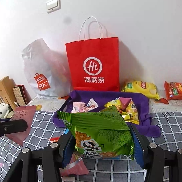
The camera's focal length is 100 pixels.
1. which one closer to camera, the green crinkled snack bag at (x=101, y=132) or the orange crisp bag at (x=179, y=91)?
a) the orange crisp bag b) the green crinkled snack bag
b
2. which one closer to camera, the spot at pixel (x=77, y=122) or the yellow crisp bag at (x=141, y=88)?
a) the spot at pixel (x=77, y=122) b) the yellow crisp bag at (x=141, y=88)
a
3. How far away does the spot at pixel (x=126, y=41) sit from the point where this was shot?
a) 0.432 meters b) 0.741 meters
a
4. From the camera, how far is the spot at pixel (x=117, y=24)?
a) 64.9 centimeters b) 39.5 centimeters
b
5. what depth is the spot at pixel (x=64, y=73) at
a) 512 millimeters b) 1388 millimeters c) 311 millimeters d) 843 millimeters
a
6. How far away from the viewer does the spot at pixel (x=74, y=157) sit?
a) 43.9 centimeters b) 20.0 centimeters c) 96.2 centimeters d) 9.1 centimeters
b
